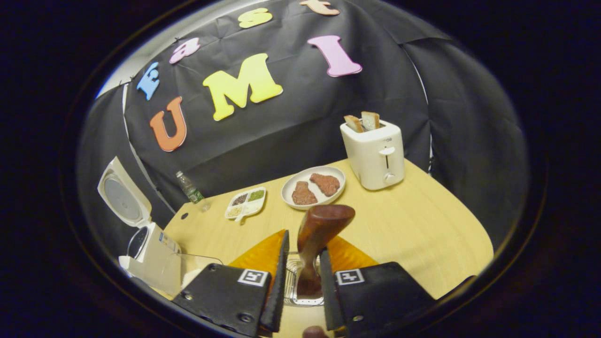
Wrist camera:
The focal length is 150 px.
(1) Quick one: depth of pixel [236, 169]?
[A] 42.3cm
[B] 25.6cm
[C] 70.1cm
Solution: C
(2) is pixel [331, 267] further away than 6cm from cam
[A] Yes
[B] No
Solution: A
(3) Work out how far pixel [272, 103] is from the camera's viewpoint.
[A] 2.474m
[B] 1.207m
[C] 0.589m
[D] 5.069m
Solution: C
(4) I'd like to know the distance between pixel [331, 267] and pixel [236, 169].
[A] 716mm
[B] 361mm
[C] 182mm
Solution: A
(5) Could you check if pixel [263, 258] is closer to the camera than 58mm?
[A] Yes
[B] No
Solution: B
